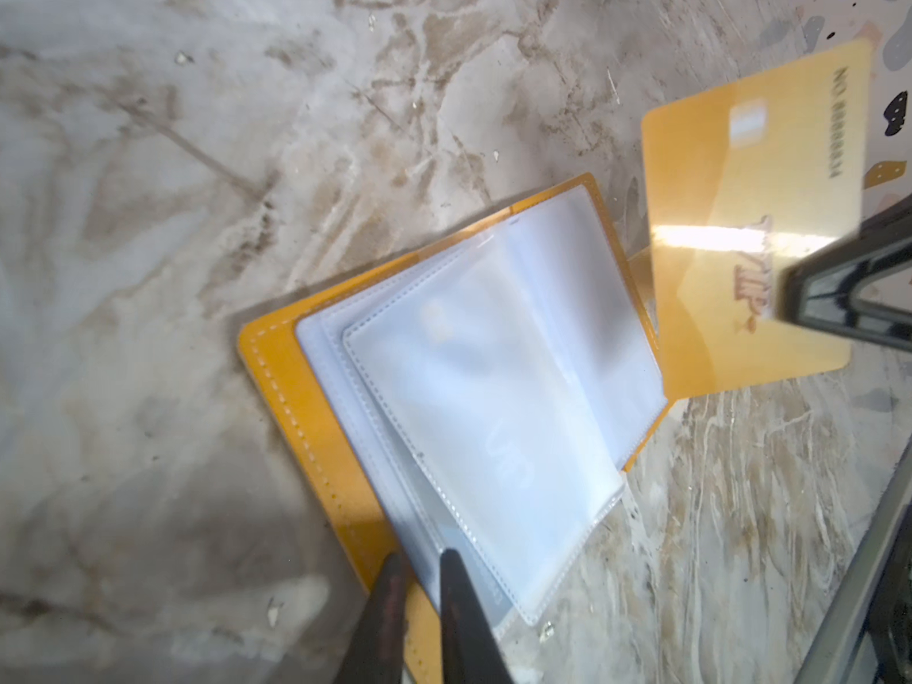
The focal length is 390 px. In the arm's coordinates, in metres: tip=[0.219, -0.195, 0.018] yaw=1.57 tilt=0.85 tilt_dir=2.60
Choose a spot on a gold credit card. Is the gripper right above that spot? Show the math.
Gold credit card: at (752, 150)
Where the gripper would land: (410, 579)
Offset right in the picture ≈ 0.073 m
Offset up in the picture ≈ 0.103 m
Picture right, in the arm's axes = (cos(yaw), sin(yaw)) = (cos(1.57), sin(1.57)) = (0.001, 1.000)
Picture up, in the arm's axes = (-sin(yaw), cos(yaw)) = (-1.000, 0.001)
Move = offset right × picture right + offset up × picture up = 0.073 × (0.001, 1.000) + 0.103 × (-1.000, 0.001) = (-0.103, 0.073) m
New position = tip + move = (0.219, -0.195) + (-0.103, 0.073) = (0.116, -0.122) m
Distance to move = √((-0.103)² + 0.073²) = 0.126 m
Lined up (within 0.02 m)? 0.126 ≥ 0.02, so no
